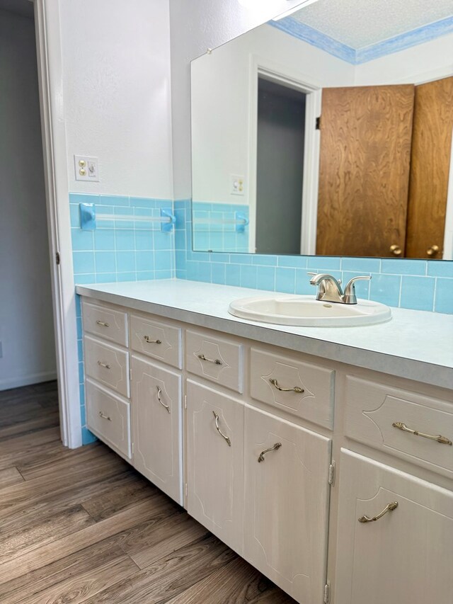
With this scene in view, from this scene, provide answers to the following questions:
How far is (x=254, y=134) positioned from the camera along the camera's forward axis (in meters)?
1.88

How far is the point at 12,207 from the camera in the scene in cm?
288

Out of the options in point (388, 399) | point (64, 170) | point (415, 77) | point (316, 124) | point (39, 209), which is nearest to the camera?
point (388, 399)

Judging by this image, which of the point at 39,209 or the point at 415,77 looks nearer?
the point at 415,77

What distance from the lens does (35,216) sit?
297 cm

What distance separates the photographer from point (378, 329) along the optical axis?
1080 millimetres

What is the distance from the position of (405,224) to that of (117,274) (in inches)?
55.9

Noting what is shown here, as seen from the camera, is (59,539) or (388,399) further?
(59,539)

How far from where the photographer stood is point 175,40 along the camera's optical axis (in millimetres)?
2244

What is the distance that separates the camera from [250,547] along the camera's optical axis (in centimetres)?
124

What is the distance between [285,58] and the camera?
1.69 metres

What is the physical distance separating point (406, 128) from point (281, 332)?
812 millimetres

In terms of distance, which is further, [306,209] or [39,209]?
[39,209]

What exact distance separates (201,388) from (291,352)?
1.40 feet

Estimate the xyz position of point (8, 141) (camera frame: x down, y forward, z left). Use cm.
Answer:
(-106, 281, 144)

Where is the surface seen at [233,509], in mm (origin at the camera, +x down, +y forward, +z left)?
(627, 1287, -20)

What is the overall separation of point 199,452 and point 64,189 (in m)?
1.36

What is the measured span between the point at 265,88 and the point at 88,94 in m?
0.86

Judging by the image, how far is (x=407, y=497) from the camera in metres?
0.85

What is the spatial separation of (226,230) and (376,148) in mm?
841

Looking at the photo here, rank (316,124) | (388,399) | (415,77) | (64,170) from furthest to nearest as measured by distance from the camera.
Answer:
(64,170) > (316,124) > (415,77) > (388,399)

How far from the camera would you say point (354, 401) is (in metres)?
0.92

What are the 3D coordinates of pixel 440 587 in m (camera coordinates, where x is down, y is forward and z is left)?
(0.55, 0.82, -0.41)
